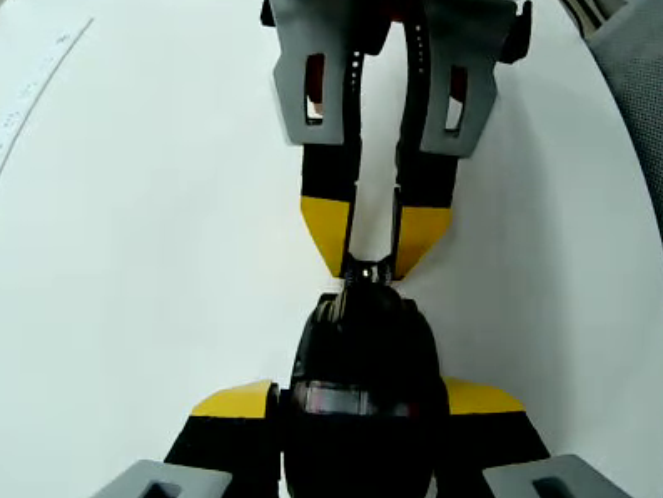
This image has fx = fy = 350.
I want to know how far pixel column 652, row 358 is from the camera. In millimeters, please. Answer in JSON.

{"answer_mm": 143}

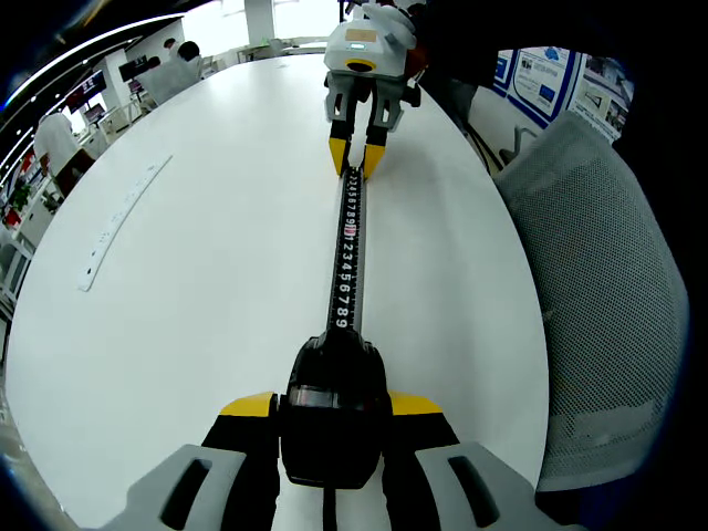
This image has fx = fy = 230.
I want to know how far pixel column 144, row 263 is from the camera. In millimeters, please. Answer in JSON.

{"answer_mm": 218}

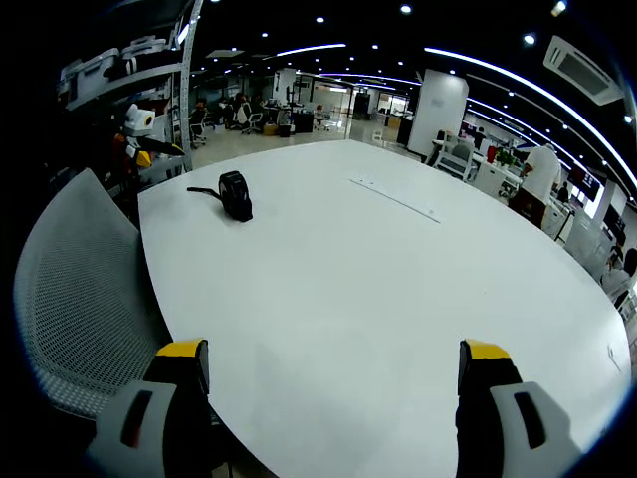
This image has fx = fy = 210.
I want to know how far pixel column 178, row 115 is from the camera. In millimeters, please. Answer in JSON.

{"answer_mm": 761}

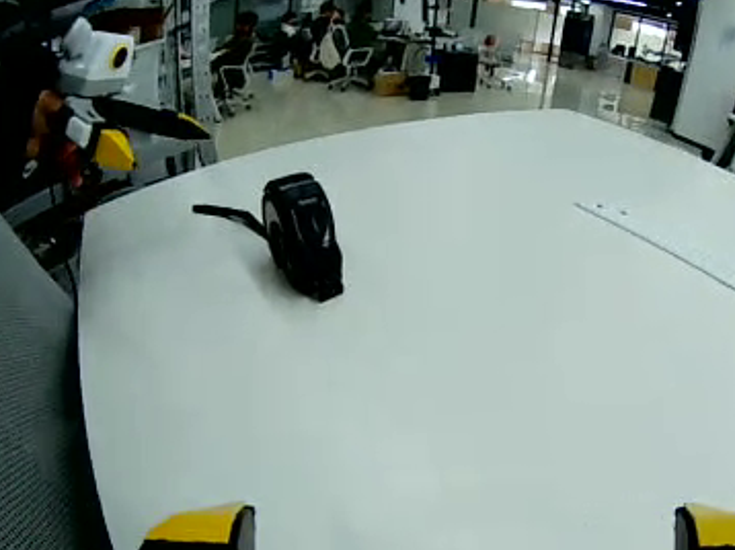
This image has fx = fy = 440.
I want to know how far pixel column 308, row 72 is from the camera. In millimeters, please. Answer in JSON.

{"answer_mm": 5260}

